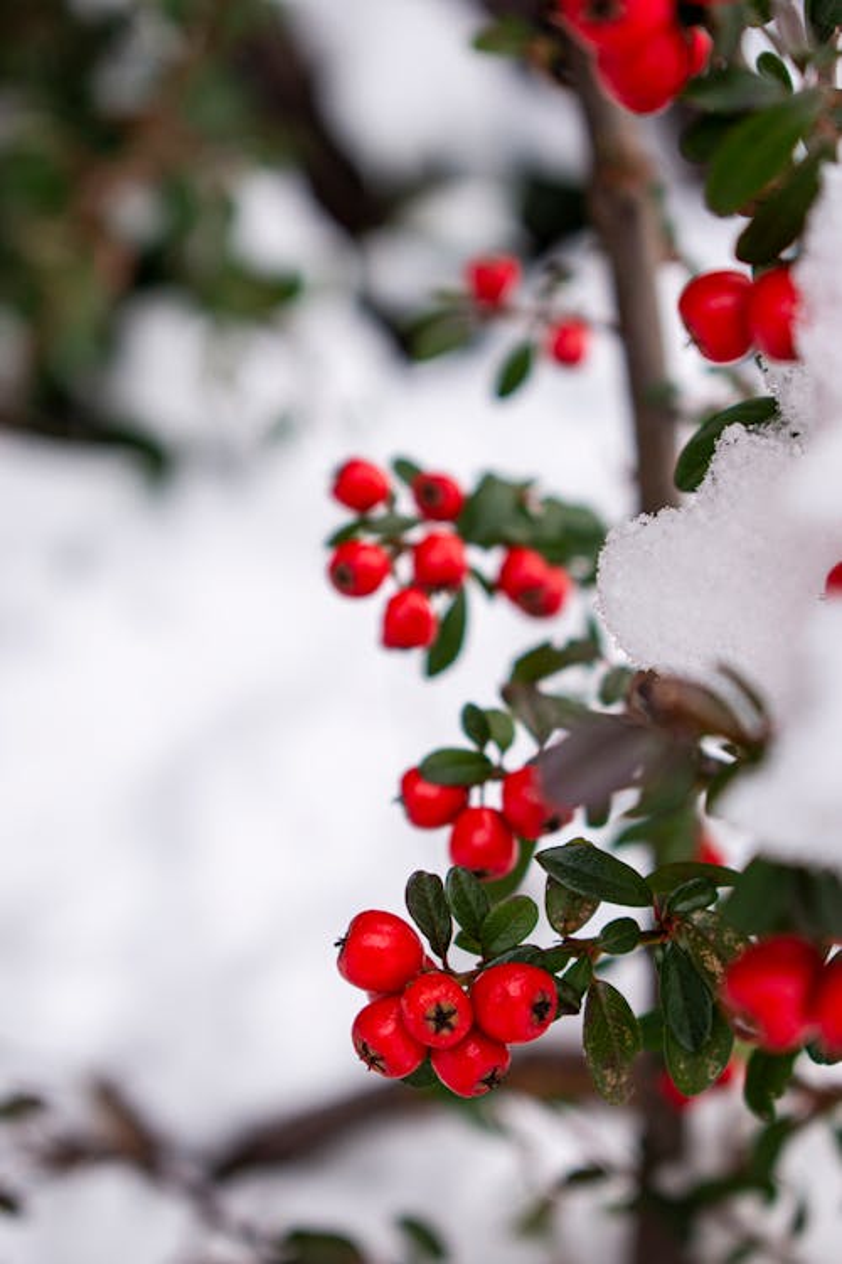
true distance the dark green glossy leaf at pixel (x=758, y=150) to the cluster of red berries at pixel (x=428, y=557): 0.05 meters
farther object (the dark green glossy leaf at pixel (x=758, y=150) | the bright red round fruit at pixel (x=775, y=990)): the dark green glossy leaf
